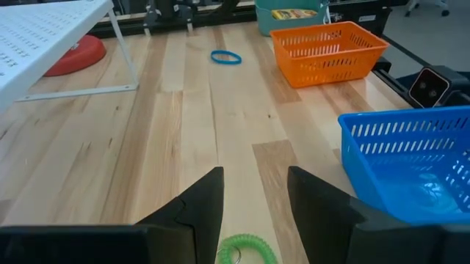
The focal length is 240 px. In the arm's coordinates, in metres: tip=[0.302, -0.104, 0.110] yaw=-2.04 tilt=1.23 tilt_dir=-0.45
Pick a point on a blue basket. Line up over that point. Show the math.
Blue basket: pixel (405, 146)
Going straight down, the gripper lands: below the picture
Error right in the picture ≈ 0.165 m
Error up in the picture ≈ 0.115 m
Picture right, in the arm's axes = (cos(yaw), sin(yaw)) = (cos(-2.04), sin(-2.04)) = (-0.452, -0.892)
Picture up, in the arm's axes = (-sin(yaw), cos(yaw)) = (0.892, -0.452)
Move = error right · picture right + error up · picture up = 0.165 · (-0.452, -0.892) + 0.115 · (0.892, -0.452) = (0.028, -0.199) m
Goal = tip + move = (0.302, -0.104) + (0.028, -0.199) = (0.330, -0.303) m
Length of the move = √(0.028² + (-0.199)²) = 0.201 m
Already lined up (within 0.02 m)? 0.201 ≥ 0.02, so no
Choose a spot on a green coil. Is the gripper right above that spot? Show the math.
Green coil: pixel (240, 241)
Going straight down, the gripper lands: below the picture
Error right in the picture ≈ -0.014 m
Error up in the picture ≈ 0.025 m
Picture right, in the arm's axes = (cos(yaw), sin(yaw)) = (cos(-2.04), sin(-2.04)) = (-0.452, -0.892)
Picture up, in the arm's axes = (-sin(yaw), cos(yaw)) = (0.892, -0.452)
Move = error right · picture right + error up · picture up = -0.014 · (-0.452, -0.892) + 0.025 · (0.892, -0.452) = (0.029, 0.001) m
Goal = tip + move = (0.302, -0.104) + (0.029, 0.001) = (0.331, -0.103) m
Length of the move = √(0.029² + 0.001²) = 0.029 m
Lined up (within 0.02 m)? 0.029 ≥ 0.02, so no
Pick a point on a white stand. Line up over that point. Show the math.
White stand: pixel (42, 28)
Going straight down, the gripper lands: below the picture
Error right in the picture ≈ -0.208 m
Error up in the picture ≈ 0.182 m
Picture right, in the arm's axes = (cos(yaw), sin(yaw)) = (cos(-2.04), sin(-2.04)) = (-0.452, -0.892)
Picture up, in the arm's axes = (-sin(yaw), cos(yaw)) = (0.892, -0.452)
Move = error right · picture right + error up · picture up = -0.208 · (-0.452, -0.892) + 0.182 · (0.892, -0.452) = (0.256, 0.103) m
Goal = tip + move = (0.302, -0.104) + (0.256, 0.103) = (0.558, -0.001) m
Length of the move = √(0.256² + 0.103²) = 0.276 m
Already lined up (within 0.02 m)? 0.276 ≥ 0.02, so no
